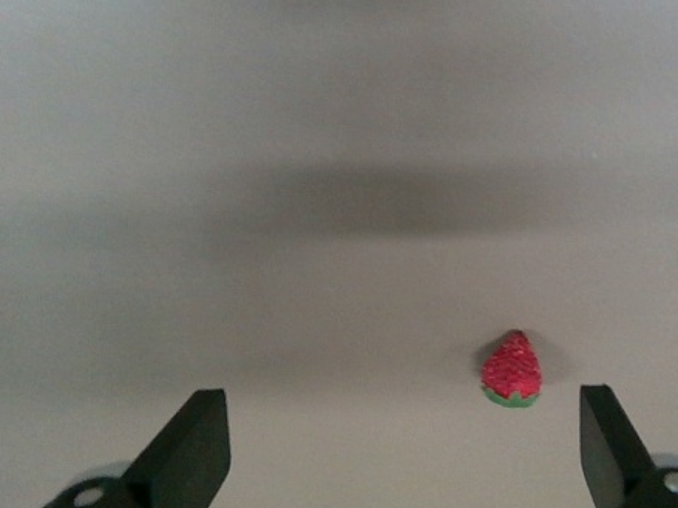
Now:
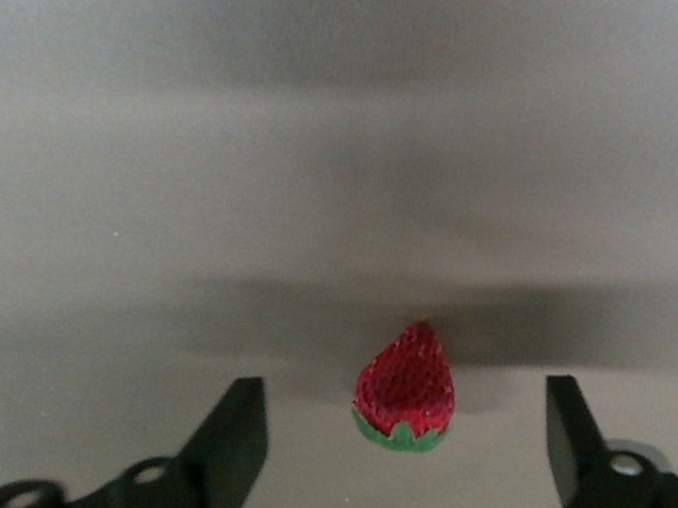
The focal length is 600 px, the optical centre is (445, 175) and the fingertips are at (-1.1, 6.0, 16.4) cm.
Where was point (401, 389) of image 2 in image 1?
[511, 373]
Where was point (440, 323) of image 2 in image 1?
[535, 320]
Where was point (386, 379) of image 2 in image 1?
[503, 367]
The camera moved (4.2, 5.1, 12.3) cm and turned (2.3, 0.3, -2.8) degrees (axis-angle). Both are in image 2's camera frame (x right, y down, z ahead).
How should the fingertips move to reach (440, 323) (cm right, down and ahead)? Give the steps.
Same point in image 1: (535, 320)
Lens distortion: small
Without the rotation = (535, 320) rotated by (-2.3, -0.3, 2.8) degrees = (525, 350)
Disparity in x = 525 - 440 = 85 px
Pixels from centre = 525 - 445 = 80 px
Depth = (focal length · move right - pixels from centre · move ahead) / disparity = (600 · 4.2 - 80 · 12.3) / 85 = (2520 - 984) / 85 = 1536 / 85 = 18.1 cm
Right of the camera = (x - centre x) · depth / focal length = (440 - 445) · 18.1 / 600 = -0.2 cm
Down from the camera = (y - centre y) · depth / focal length = (323 - 175) · 18.1 / 600 = 4.5 cm
From the fingertips = (right, down, depth) - fingertips = (-0.2, 4.5, 18.1) - (-1.1, 6.0, 16.4) = (0.9, -1.5, 1.7) cm
If I closed now, would that point be between the fingertips? no
